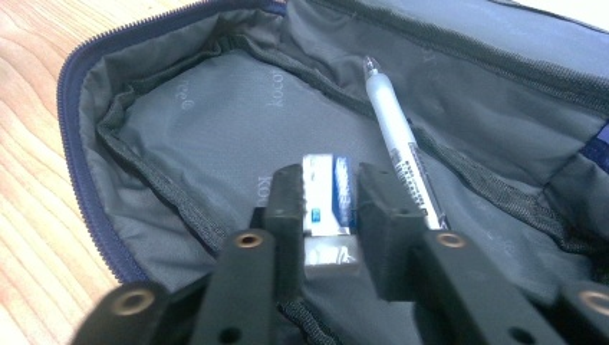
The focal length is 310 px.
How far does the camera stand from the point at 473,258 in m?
0.063

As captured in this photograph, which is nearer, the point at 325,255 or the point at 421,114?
the point at 325,255

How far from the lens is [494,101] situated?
127mm

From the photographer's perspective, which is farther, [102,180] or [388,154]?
[388,154]

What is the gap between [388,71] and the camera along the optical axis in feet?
0.500

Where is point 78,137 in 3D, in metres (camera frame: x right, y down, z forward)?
(-0.082, -0.013, 0.112)

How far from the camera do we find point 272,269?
0.198 ft

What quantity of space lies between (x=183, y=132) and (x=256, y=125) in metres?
0.035

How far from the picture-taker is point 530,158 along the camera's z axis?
0.124 m

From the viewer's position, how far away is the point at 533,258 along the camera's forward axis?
0.116 meters

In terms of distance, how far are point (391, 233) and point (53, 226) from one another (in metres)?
0.149

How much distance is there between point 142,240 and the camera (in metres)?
0.102

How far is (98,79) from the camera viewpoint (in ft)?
0.438

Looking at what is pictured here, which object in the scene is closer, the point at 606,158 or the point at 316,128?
the point at 606,158

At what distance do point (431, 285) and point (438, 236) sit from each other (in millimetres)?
13

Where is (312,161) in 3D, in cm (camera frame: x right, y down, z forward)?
(0.3, -0.4, 11.2)

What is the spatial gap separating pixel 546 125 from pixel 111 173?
0.166m
